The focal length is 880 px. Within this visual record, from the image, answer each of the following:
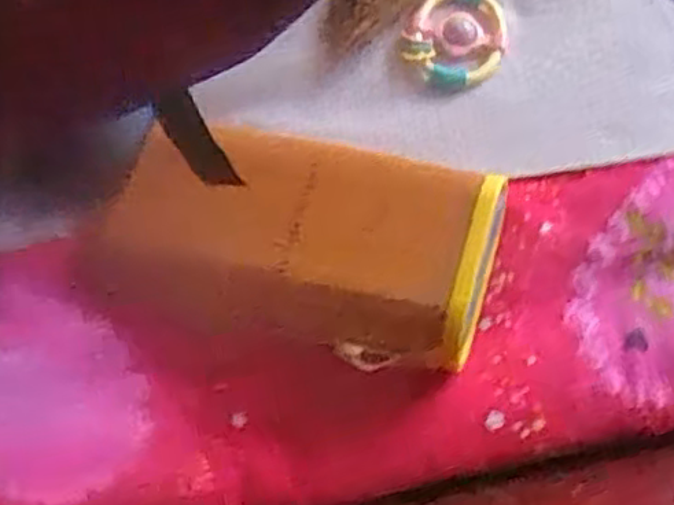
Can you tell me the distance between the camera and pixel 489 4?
0.862m

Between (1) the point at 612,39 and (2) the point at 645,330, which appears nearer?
(2) the point at 645,330

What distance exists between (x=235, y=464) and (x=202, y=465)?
0.027 meters

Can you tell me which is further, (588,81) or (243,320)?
(588,81)

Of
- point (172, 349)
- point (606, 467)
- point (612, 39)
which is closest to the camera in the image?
point (606, 467)

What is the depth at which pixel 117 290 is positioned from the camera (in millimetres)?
769

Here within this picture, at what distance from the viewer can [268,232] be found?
0.770 meters

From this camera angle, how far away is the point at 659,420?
709 mm

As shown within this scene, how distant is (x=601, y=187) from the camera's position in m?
0.789

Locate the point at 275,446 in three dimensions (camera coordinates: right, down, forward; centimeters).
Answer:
(-5.1, 16.0, 73.0)

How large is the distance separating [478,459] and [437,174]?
0.235 m

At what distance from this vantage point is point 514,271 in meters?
0.756

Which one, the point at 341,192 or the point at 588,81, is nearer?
the point at 341,192

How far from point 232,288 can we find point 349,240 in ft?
0.364

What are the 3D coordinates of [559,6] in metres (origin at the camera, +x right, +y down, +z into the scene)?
(0.224, -0.248, 0.873)

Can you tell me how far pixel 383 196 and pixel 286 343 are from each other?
5.90 inches

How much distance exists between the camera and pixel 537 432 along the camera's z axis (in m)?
0.706

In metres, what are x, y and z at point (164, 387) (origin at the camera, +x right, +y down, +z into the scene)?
(-0.145, 0.113, 0.746)

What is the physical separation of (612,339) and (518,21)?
345mm

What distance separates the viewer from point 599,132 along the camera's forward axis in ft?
2.799

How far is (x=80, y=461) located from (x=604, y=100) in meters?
0.584

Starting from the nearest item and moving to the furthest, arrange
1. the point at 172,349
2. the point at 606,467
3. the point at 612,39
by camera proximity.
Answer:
the point at 606,467
the point at 172,349
the point at 612,39

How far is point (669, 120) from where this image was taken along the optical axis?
823 mm
